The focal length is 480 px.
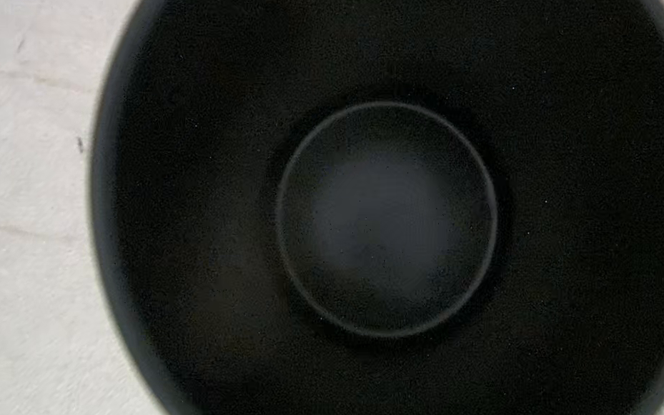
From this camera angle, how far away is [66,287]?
15.8 centimetres

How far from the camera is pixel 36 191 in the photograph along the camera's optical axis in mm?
161

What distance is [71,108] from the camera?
0.163 metres

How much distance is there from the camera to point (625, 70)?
0.069 metres

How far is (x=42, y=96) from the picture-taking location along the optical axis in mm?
163

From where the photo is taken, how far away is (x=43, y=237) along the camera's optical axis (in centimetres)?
15.9

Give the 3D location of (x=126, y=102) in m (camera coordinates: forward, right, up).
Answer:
(0.061, -0.024, 0.012)

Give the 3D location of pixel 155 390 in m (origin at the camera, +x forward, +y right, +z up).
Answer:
(0.056, -0.018, -0.018)

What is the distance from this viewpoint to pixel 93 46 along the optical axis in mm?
164

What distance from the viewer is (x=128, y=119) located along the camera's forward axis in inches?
2.43

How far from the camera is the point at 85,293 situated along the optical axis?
15.7cm

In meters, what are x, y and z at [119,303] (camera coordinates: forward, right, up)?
(0.057, -0.023, -0.010)
